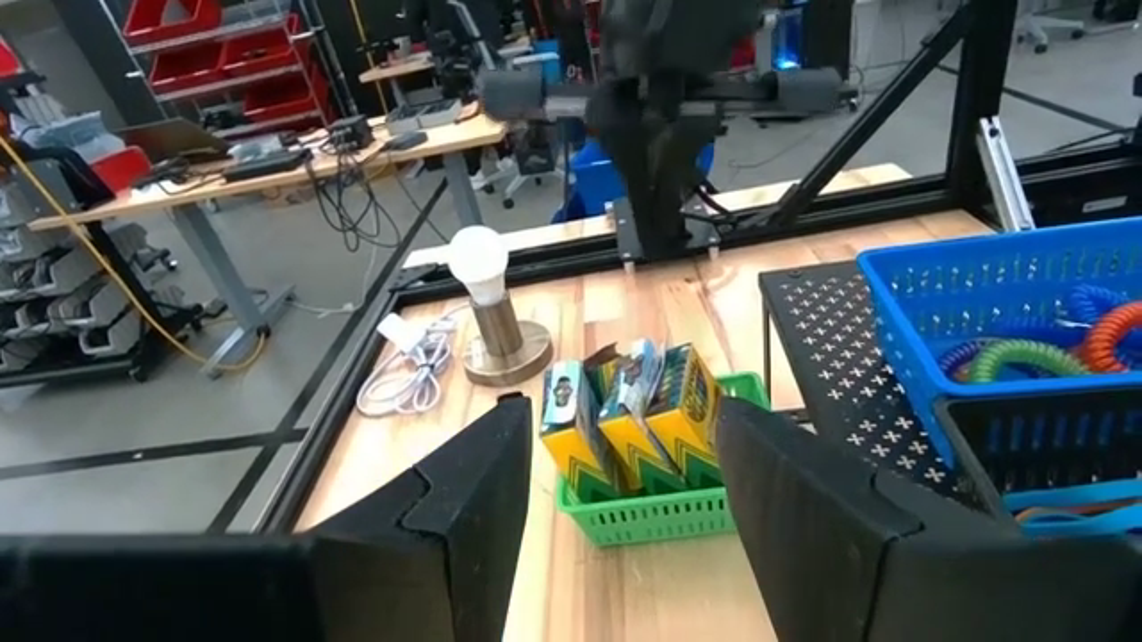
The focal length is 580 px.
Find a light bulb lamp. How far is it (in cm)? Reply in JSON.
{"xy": [509, 350], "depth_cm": 60.6}
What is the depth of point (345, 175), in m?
1.934
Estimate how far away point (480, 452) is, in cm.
8.1
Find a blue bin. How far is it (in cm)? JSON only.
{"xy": [957, 291], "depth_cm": 32.3}
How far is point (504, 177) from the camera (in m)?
3.532
